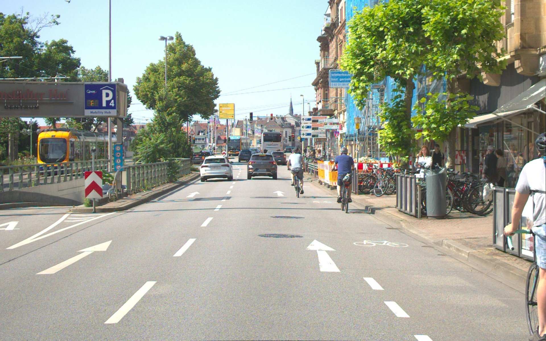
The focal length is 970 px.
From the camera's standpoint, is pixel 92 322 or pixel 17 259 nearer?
pixel 92 322

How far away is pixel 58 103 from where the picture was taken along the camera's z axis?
108 ft

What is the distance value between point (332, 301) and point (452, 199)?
11.8 meters

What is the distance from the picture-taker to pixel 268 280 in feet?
39.1

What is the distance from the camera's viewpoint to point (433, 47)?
89.5ft

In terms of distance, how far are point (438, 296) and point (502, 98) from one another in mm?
23042

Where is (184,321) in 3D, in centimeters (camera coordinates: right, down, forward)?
(-81, 143, 910)

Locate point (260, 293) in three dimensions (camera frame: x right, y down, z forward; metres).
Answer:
(-0.12, 1.40, 10.87)

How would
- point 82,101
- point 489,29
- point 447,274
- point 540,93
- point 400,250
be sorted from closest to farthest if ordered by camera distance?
point 447,274, point 400,250, point 489,29, point 540,93, point 82,101

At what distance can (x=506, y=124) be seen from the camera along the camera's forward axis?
3252cm

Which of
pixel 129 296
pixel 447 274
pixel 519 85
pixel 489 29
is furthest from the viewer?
pixel 519 85

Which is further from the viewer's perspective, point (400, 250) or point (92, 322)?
point (400, 250)

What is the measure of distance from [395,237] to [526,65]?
1113 cm

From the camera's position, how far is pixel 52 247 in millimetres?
16829

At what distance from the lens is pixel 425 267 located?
13.8m

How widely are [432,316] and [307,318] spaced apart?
1228 mm

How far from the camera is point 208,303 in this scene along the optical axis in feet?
33.1

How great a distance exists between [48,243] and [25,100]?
1558cm

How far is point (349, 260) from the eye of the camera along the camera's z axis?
14.6m

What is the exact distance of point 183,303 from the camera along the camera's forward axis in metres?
10.2

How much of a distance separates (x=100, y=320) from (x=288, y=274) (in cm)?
387

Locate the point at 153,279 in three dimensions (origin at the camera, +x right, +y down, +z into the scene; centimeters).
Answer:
(-146, 139, 1216)

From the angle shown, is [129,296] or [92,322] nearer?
[92,322]
